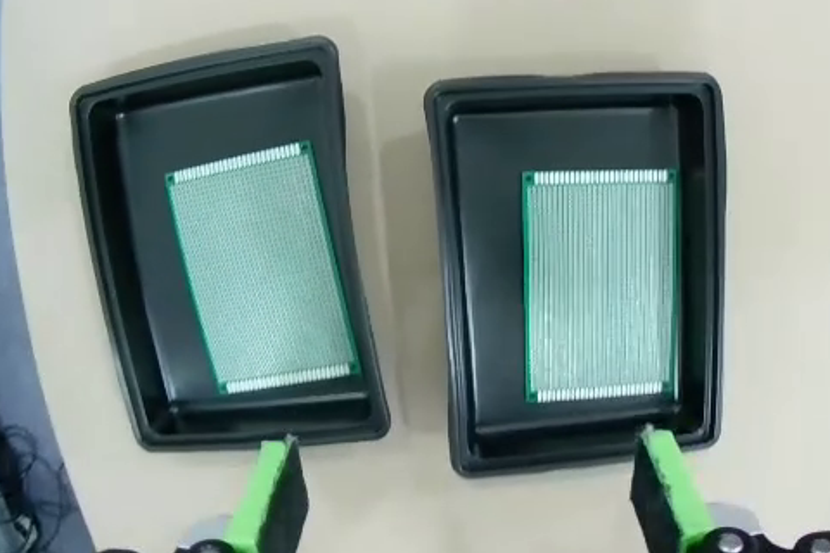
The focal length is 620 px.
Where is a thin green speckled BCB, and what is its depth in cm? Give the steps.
Position in the image: (256, 268)
Opposite edges: (235, 158), (287, 384)
Apparent span = √((287 − 235)² + (384 − 158)²) = 232 px
True span ≈ 11.8 cm
Depth = focal length × true span ÷ apparent span = 620 × 11.8 ÷ 232 = 31.5 cm
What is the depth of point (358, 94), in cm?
29.2
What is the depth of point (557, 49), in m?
0.293
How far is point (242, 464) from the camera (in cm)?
32.0
